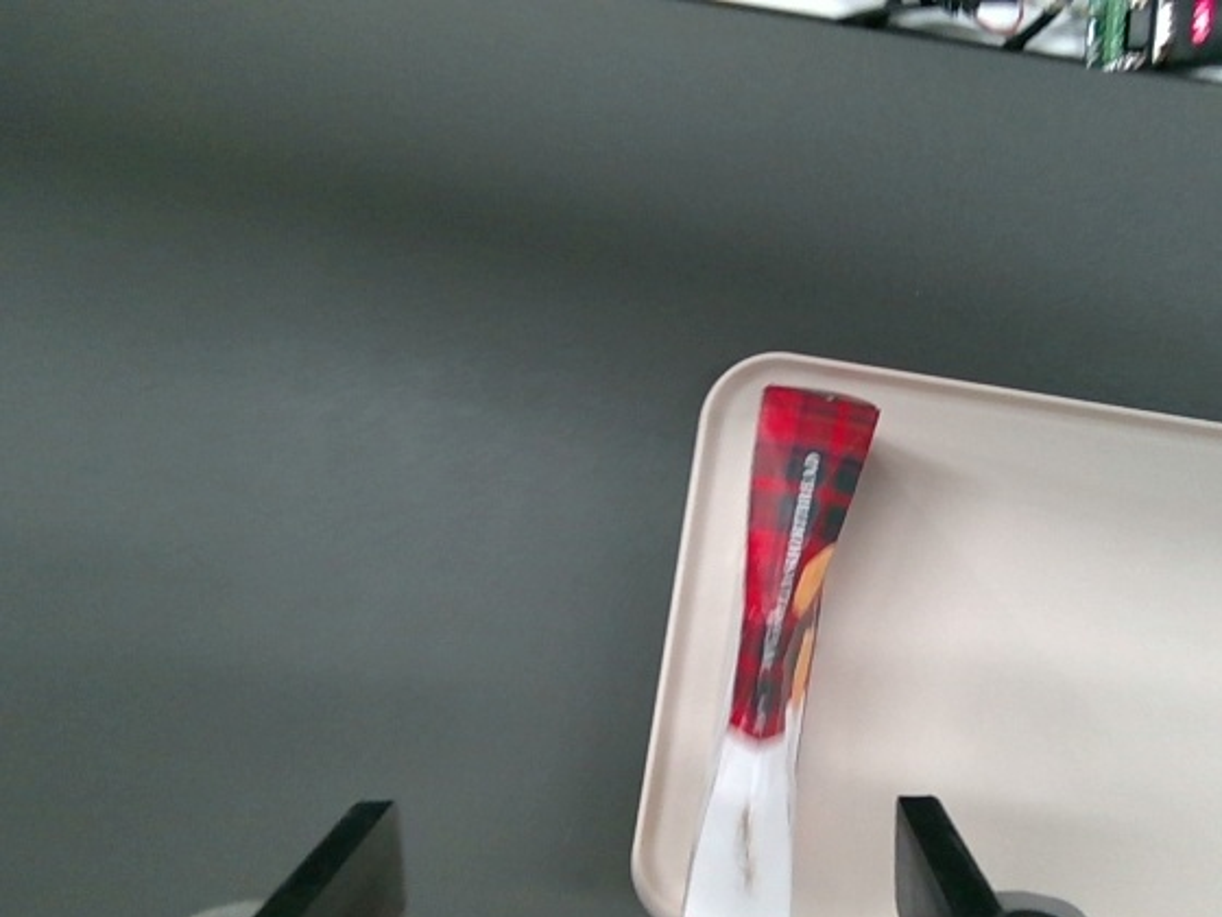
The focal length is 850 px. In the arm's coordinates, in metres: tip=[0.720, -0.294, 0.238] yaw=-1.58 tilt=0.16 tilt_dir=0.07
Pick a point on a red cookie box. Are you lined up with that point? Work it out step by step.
Red cookie box: at (784, 658)
Where the gripper would land: (682, 647)
Error right in the picture ≈ 0.038 m
Error up in the picture ≈ 0.010 m
Picture right, in the arm's axes = (cos(yaw), sin(yaw)) = (cos(-1.58), sin(-1.58)) = (-0.009, -1.000)
Picture up, in the arm's axes = (-sin(yaw), cos(yaw)) = (1.000, -0.009)
Move = error right × picture right + error up × picture up = 0.038 × (-0.009, -1.000) + 0.010 × (1.000, -0.009) = (0.010, -0.038) m
Target = tip + move = (0.720, -0.294) + (0.010, -0.038) = (0.730, -0.332) m
Length of the move = √(0.010² + (-0.038)²) = 0.039 m
Lined up (within 0.02 m)? 0.039 ≥ 0.02, so no
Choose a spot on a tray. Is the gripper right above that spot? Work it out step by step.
Tray: at (1135, 658)
Where the gripper would land: (682, 647)
Error right in the picture ≈ 0.207 m
Error up in the picture ≈ -0.006 m
Picture right, in the arm's axes = (cos(yaw), sin(yaw)) = (cos(-1.58), sin(-1.58)) = (-0.009, -1.000)
Picture up, in the arm's axes = (-sin(yaw), cos(yaw)) = (1.000, -0.009)
Move = error right × picture right + error up × picture up = 0.207 × (-0.009, -1.000) + (-0.006) × (1.000, -0.009) = (-0.008, -0.207) m
Target = tip + move = (0.720, -0.294) + (-0.008, -0.207) = (0.712, -0.501) m
Length of the move = √((-0.008)² + (-0.207)²) = 0.207 m
Lined up (within 0.02 m)? 0.207 ≥ 0.02, so no
